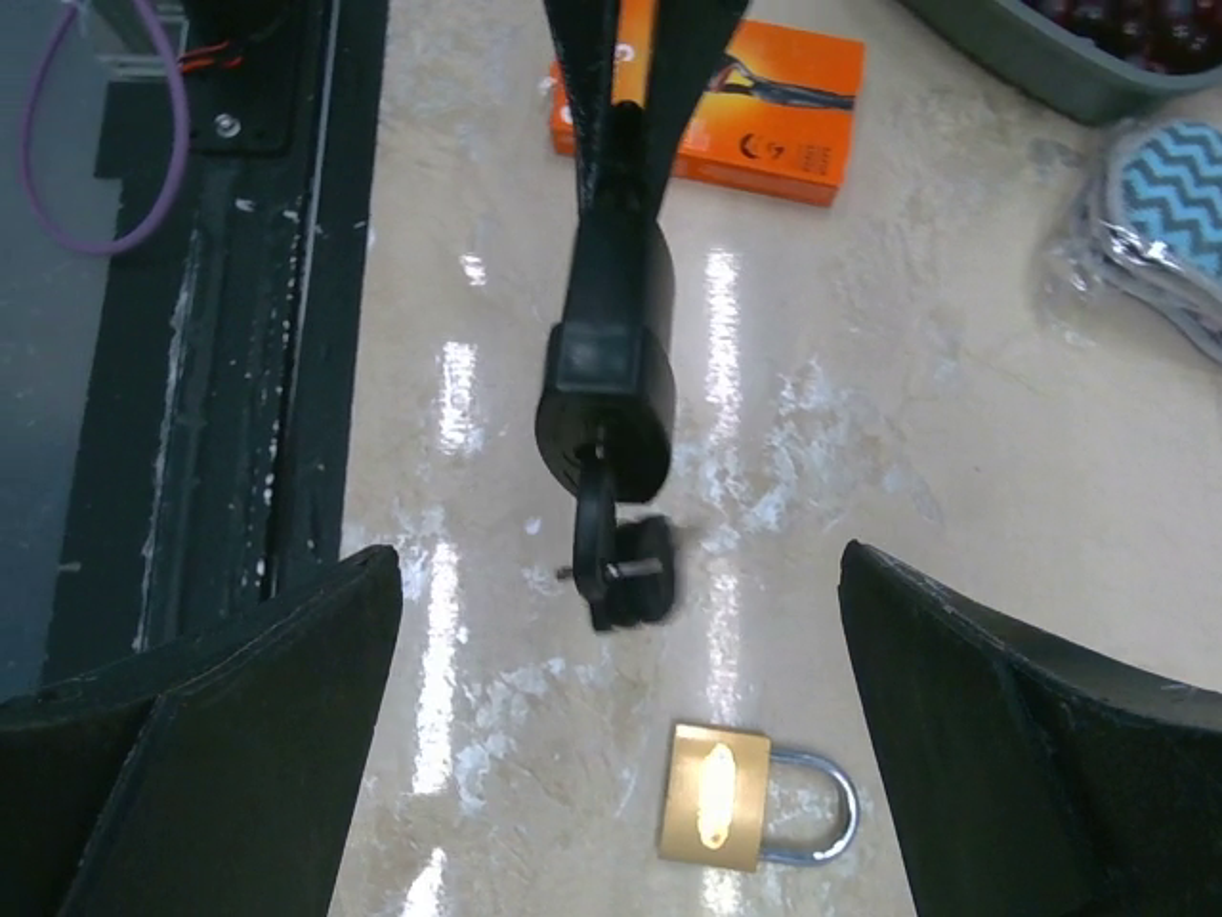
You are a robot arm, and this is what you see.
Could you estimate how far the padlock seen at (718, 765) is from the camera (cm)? The padlock seen at (718, 765) sits about 38.4 centimeters away.
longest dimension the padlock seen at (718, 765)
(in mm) It's 101 millimeters long.
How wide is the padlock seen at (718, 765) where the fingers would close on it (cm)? 6.4 centimeters wide.
